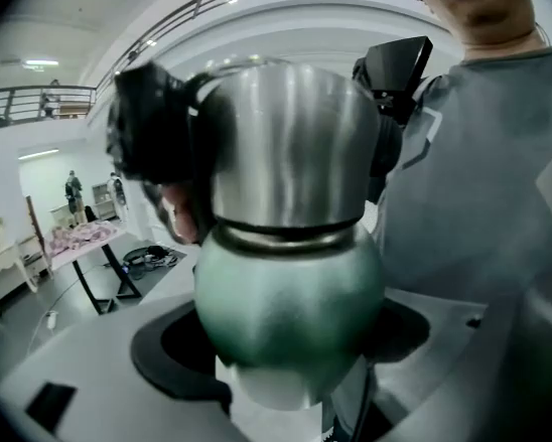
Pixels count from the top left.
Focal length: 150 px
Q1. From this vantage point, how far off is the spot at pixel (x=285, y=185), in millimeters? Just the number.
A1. 102

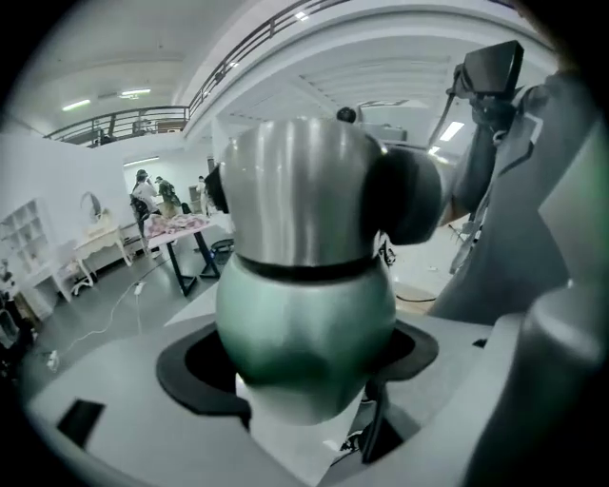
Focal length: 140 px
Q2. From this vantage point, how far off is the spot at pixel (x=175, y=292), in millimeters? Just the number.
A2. 1416

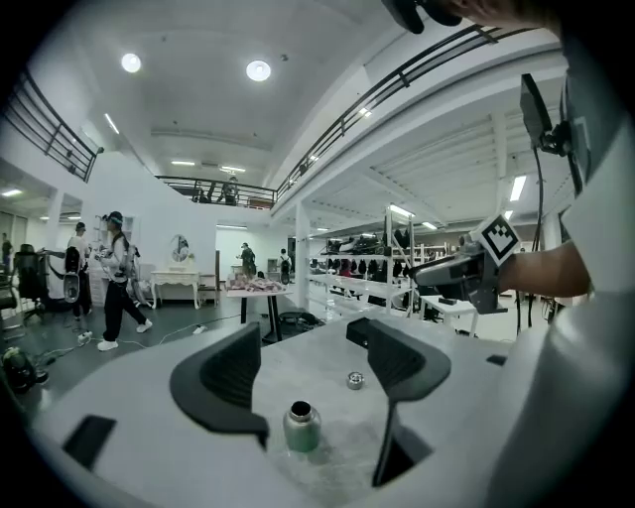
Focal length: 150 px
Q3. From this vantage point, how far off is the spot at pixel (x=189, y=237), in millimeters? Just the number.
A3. 2930

